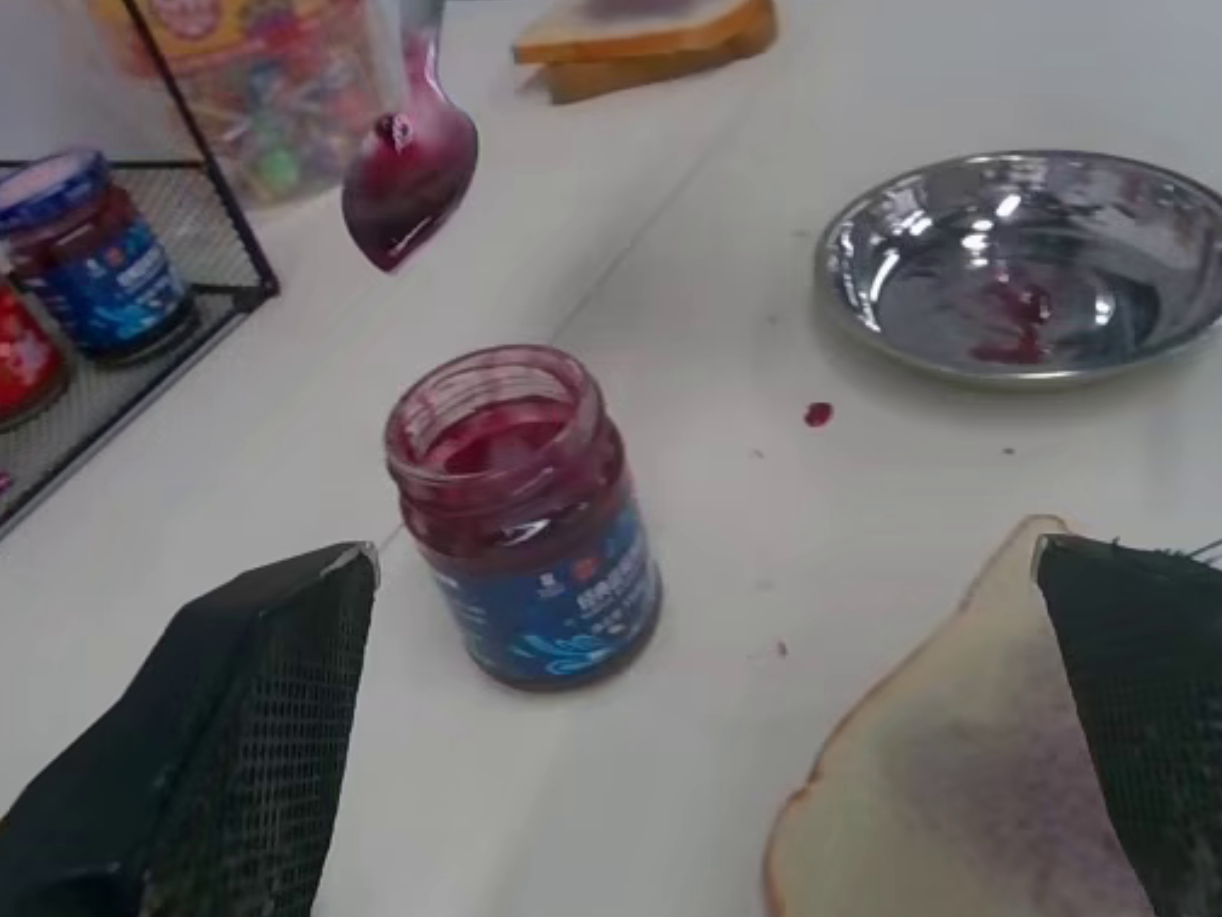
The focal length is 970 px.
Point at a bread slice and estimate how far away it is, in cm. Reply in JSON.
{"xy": [643, 18], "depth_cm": 55.6}
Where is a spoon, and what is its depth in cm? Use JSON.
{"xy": [413, 171], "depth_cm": 19.6}
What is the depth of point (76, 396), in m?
0.426
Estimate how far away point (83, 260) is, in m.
0.397
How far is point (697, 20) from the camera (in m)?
0.538
